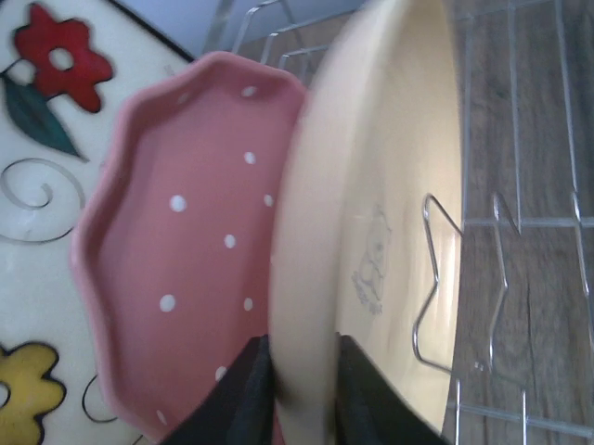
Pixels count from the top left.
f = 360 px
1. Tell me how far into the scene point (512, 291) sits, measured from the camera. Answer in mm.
I'd say 227 mm.
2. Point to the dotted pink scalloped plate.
(186, 259)
